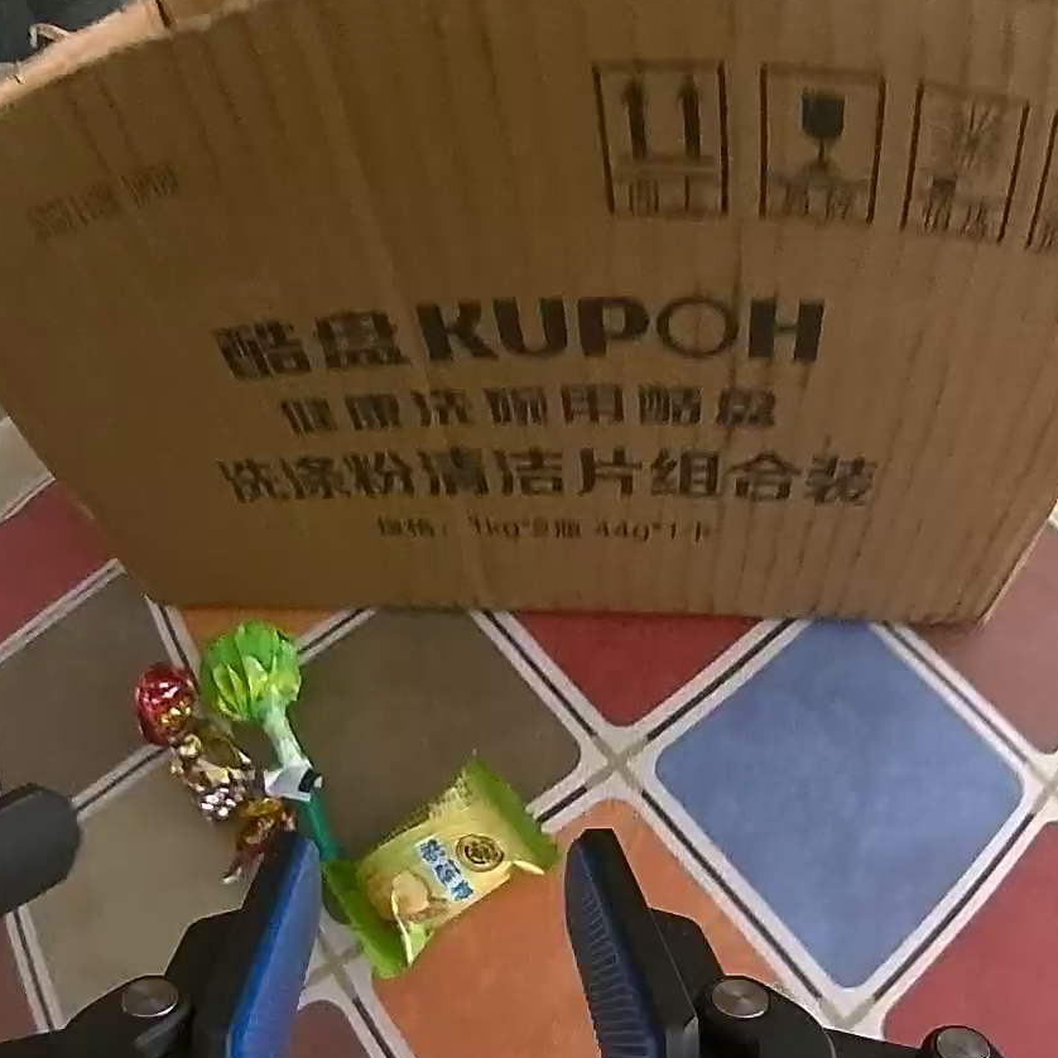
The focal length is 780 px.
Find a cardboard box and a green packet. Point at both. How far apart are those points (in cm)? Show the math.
Cardboard box: at (636, 246), depth ≈ 9.8 cm
Green packet: at (469, 840), depth ≈ 15.1 cm
Offset across the image ≈ 9.8 cm
Depth offset = 15.1 - 9.8 = 5.3 cm
Total distance = √(offset across the image² + depth offset²) = √(9.8² + 5.3²) = 11.1 cm
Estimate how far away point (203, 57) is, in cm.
8.0
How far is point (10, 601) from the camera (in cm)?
24.3
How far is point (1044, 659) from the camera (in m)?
0.15
